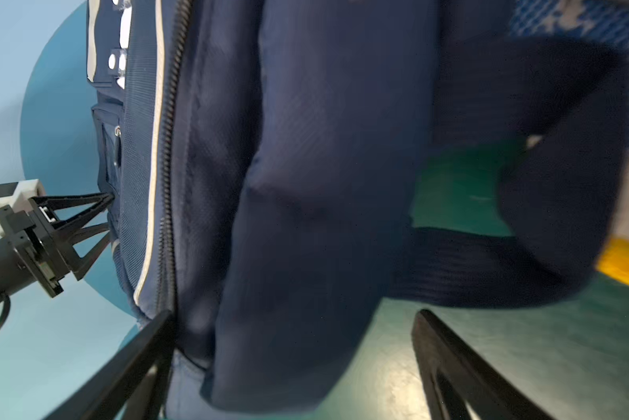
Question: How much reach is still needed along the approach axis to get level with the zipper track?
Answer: The zipper track lies ahead of the gripper tips, along the gripper axis, by 1.8 centimeters.

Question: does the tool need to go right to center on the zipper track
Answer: no

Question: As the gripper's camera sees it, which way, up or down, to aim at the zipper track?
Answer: In the camera picture, the vertical way to aim at the zipper track is up.

